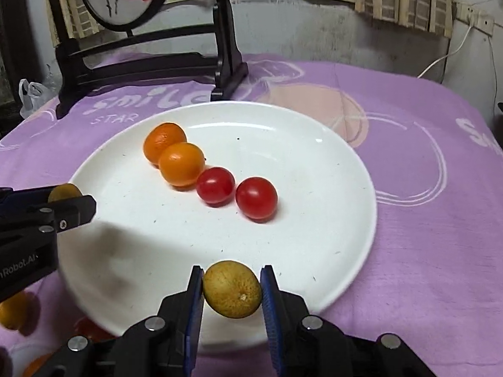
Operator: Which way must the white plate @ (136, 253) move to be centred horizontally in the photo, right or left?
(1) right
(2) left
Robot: 1
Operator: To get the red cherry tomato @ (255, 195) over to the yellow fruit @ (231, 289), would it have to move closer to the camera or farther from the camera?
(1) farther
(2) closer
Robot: 2
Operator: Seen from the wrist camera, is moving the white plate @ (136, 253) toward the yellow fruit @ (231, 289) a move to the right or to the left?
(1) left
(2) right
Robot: 2
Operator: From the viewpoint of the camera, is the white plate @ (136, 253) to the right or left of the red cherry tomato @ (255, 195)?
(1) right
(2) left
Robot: 2
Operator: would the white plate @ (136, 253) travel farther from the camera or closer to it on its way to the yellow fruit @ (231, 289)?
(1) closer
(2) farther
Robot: 1
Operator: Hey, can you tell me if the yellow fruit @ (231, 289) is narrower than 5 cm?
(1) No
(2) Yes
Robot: 2
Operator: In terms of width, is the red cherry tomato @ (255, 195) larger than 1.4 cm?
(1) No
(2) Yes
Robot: 2
